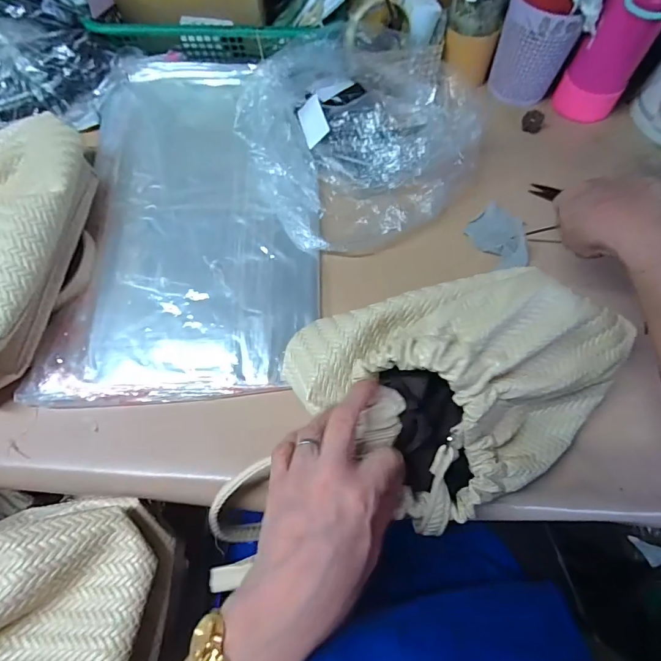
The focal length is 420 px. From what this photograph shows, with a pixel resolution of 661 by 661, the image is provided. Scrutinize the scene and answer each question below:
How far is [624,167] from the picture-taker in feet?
1.82

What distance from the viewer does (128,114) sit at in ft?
1.80

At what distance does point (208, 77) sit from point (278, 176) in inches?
8.31

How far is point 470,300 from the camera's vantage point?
0.34m

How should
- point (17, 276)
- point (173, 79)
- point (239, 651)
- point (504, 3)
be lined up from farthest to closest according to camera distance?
point (173, 79), point (504, 3), point (17, 276), point (239, 651)

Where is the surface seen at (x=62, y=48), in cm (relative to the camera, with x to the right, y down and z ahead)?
(-33.7, -35.5, 52.3)

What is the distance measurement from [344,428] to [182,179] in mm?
399

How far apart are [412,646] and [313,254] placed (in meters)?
0.36

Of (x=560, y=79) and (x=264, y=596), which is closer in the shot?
(x=264, y=596)

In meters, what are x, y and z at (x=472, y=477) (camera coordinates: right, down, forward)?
(0.113, 0.117, 0.330)

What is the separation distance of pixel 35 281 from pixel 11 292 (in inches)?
0.90

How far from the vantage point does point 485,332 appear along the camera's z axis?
30.7 cm

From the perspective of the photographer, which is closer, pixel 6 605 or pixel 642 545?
pixel 6 605

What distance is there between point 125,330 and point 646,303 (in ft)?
1.51

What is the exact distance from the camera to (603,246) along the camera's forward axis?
0.33 meters

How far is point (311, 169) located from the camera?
1.653 ft

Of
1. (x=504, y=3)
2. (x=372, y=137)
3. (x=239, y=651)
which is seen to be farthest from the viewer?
(x=504, y=3)

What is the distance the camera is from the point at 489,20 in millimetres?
531

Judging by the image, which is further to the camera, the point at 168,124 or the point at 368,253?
the point at 168,124

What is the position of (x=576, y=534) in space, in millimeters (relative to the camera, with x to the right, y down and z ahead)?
(451, 373, 761)

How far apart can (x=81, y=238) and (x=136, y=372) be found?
0.583 feet

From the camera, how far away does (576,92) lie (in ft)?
1.81

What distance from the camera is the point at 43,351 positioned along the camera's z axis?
0.41 metres
